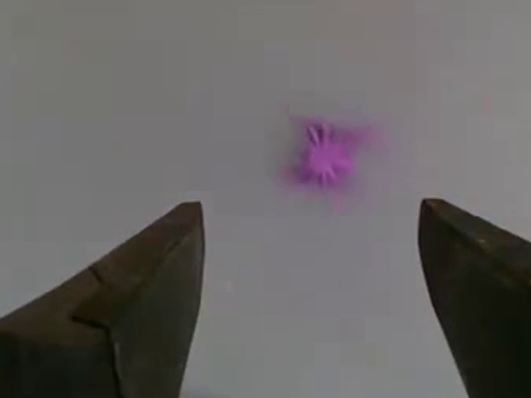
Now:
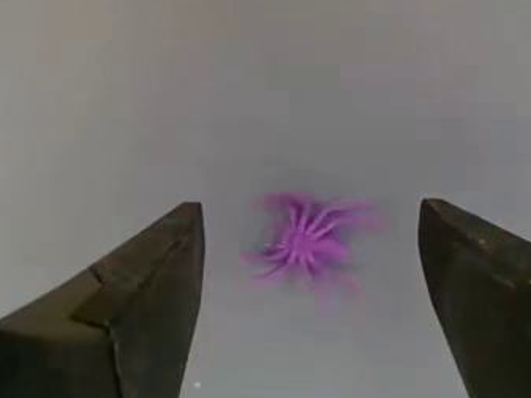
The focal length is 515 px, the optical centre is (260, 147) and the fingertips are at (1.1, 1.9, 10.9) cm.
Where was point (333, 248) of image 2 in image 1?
[352, 166]
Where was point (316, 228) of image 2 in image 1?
[336, 146]
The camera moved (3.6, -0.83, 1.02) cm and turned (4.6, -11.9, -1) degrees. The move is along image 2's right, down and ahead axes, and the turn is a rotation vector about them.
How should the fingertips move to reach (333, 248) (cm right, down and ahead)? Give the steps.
Same point in image 1: (352, 166)
Lens distortion: small
Corrected for the turn = (352, 166) rotated by (-4.6, 11.9, 1) degrees = (469, 213)
Parallax in x = 469 - 333 = 136 px
Pixels from centre = 469 - 260 = 209 px
Depth = (focal length × move right - pixels from centre × move ahead) / parallax = (515 × 3.6 - 209 × 1.02) / 136 = (1854 - 213.18) / 136 = 1640.82 / 136 = 12.1 cm
Right of the camera = (x - centre x) × depth / focal length = (333 - 260) × 12.1 / 515 = 1.7 cm
Down from the camera = (y - centre y) × depth / focal length = (248 - 147) × 12.1 / 515 = 2.4 cm
Offset = (right, down, depth) - fingertips = (1.7, 2.4, 12.1) - (1.1, 1.9, 10.9) = (0.6, 0.5, 1.2) cm
Between the fingers? maybe
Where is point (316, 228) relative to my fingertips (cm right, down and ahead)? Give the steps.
Same point in image 1: (336, 146)
Lens distortion: small
Corrected for the turn = (336, 146) rotated by (-4.6, 11.9, 1) degrees = (451, 191)
Parallax in x = 451 - 316 = 135 px
Pixels from centre = 451 - 260 = 191 px
Depth = (focal length × move right - pixels from centre × move ahead) / parallax = (515 × 3.6 - 191 × 1.02) / 135 = (1854 - 194.82) / 135 = 1659.18 / 135 = 12.3 cm
Right of the camera = (x - centre x) × depth / focal length = (316 - 260) × 12.3 / 515 = 1.3 cm
Down from the camera = (y - centre y) × depth / focal length = (228 - 147) × 12.3 / 515 = 1.9 cm
Offset = (right, down, depth) - fingertips = (1.3, 1.9, 12.3) - (1.1, 1.9, 10.9) = (0.2, 0.0, 1.4) cm
Between the fingers? maybe
